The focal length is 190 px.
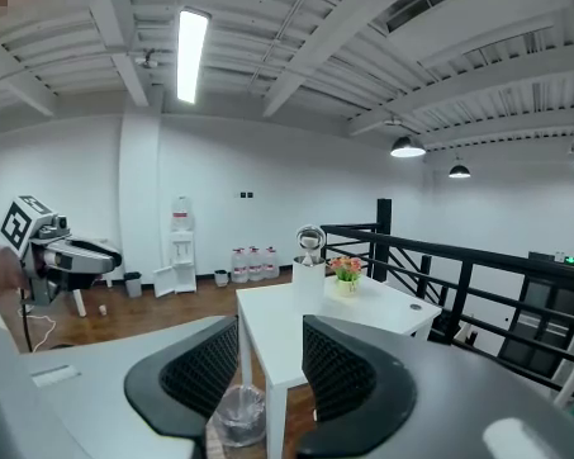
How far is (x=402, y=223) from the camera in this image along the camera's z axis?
489.8 centimetres

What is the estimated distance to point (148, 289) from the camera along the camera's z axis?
2.336 meters

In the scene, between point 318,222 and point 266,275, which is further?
point 318,222

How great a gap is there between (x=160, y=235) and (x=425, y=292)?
195.46 inches

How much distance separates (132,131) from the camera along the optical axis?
2001 mm

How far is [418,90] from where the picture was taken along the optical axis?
2.214 metres

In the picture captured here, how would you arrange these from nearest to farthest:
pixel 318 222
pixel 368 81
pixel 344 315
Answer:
1. pixel 344 315
2. pixel 368 81
3. pixel 318 222

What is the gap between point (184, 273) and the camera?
244.4 cm

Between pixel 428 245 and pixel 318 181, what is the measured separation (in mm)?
2698

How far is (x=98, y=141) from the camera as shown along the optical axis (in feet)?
6.291

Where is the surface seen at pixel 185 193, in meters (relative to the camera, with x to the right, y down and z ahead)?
(-1.525, -0.547, 2.617)

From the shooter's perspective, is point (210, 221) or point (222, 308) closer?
point (222, 308)

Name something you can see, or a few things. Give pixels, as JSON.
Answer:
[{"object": "table", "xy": [303, 311]}]

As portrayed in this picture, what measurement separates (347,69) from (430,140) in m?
3.353

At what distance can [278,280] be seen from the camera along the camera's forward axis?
3049mm

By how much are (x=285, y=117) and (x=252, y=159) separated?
1.027 m

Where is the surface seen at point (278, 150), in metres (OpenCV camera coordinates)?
(-0.139, -1.381, 3.180)

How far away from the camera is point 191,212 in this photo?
2689 millimetres
